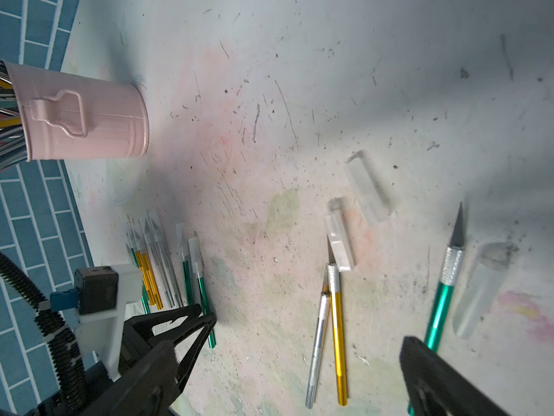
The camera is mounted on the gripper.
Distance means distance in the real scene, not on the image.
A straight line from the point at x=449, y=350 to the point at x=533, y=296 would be 52 millimetres long.
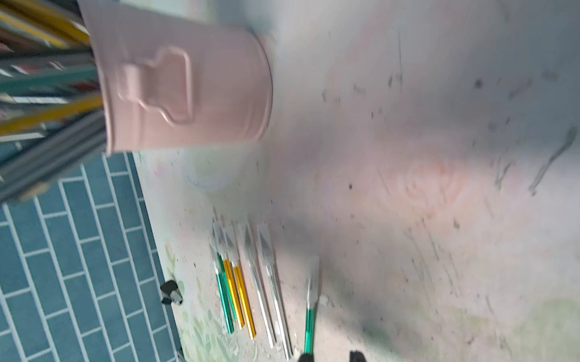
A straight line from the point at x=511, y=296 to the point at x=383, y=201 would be 83 millimetres long.
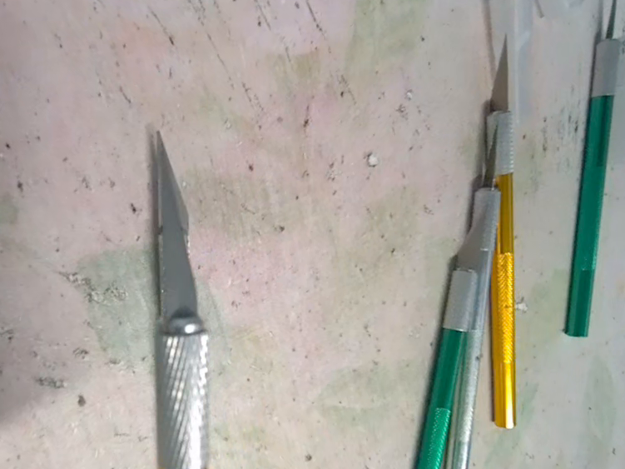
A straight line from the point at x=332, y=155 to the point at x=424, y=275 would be 57 millimetres long.
